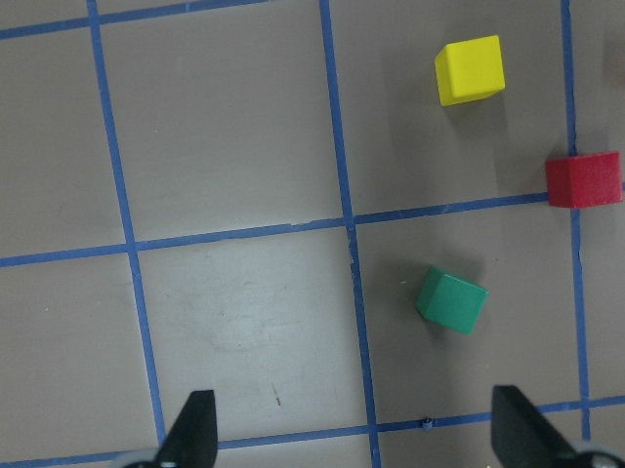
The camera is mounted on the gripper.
What forward advance puts the fingertips level with the yellow cube seen at 470,67?
28.8 cm

Relative distance to fingertips: is the red block seen at 584,180 or the green cube seen at 450,301 closer?
the green cube

Checking alignment with the yellow cube seen at 470,67: does the arm go left or right?
right

Looking through the wrist camera, do I go up or down to face the yellow cube seen at 470,67 head-on?
up

